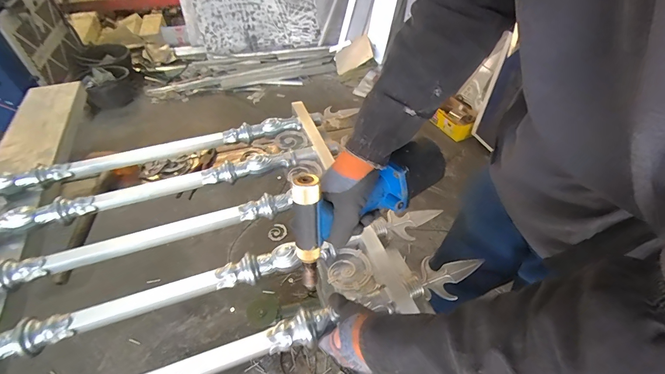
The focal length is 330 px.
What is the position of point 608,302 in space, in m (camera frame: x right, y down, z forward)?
(0.188, 0.078, 0.223)

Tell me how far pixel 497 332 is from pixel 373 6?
2.500 metres

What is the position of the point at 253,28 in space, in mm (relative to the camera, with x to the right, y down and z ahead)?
(-616, -1240, 2552)

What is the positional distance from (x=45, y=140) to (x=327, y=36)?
2.157 meters

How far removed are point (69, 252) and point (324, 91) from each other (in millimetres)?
1939

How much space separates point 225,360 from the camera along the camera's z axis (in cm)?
48.1

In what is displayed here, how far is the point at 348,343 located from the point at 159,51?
2728 mm

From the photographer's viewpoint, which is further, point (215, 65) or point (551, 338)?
point (215, 65)

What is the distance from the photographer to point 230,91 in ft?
7.318

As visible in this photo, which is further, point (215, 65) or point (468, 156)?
point (215, 65)

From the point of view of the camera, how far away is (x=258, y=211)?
679mm

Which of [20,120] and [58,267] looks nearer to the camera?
[58,267]

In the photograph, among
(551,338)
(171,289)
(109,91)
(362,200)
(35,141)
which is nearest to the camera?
(551,338)

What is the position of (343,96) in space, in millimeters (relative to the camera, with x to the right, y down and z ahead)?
(78, -635, 2289)

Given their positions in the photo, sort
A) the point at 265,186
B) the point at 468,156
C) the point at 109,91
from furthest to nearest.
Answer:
the point at 109,91, the point at 468,156, the point at 265,186

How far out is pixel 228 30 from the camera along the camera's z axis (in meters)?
2.520

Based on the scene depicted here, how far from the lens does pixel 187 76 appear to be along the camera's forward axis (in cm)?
230.2

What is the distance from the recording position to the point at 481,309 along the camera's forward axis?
0.320m

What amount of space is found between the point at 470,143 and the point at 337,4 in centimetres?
160.2

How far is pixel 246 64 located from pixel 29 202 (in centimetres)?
191.6

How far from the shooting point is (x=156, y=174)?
2.810 ft

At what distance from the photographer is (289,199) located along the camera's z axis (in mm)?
695

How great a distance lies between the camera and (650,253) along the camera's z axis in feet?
1.155
